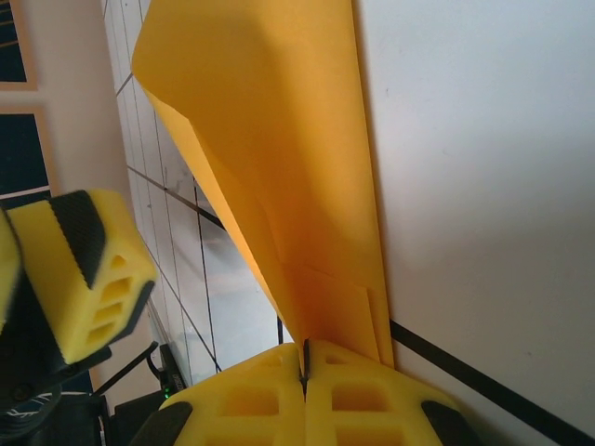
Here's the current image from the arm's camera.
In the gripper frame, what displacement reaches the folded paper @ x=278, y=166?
0.7 cm to the left, 4.6 cm up, 1.7 cm forward
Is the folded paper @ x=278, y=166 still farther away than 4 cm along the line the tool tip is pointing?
No
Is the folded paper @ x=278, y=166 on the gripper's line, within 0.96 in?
No
